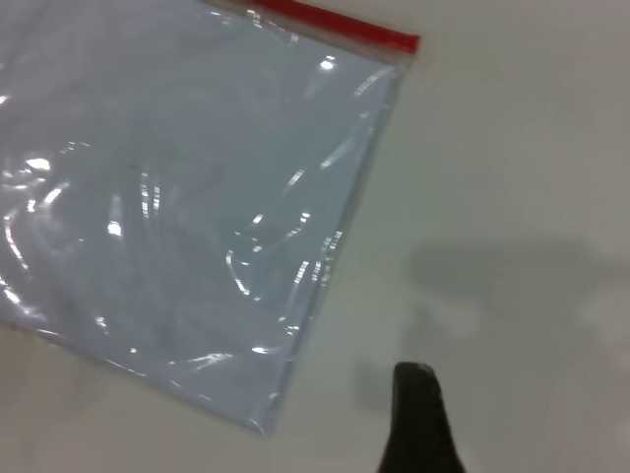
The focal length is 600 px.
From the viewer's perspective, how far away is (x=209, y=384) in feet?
1.114

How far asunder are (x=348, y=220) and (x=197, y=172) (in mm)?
93

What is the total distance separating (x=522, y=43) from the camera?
336 millimetres

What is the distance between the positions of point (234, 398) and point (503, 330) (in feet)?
0.501

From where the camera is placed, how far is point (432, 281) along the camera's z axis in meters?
0.331

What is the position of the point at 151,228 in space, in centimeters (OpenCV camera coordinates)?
(-9.2, -0.8, 35.0)

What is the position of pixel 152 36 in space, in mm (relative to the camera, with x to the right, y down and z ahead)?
(-94, -122, 359)

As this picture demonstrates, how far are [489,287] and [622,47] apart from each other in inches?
5.91

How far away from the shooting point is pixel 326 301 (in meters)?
0.336

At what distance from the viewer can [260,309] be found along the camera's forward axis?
0.339 m

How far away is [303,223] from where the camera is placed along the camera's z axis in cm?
34.0

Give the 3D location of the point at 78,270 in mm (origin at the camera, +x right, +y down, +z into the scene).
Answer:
(-135, 17, 352)

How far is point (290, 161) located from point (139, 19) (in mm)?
126

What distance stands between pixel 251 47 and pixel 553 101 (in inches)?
6.82

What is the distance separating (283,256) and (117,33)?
167 millimetres

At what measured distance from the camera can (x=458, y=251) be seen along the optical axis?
0.331 m

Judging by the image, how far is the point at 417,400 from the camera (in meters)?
0.107

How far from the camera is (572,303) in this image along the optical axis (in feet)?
1.058
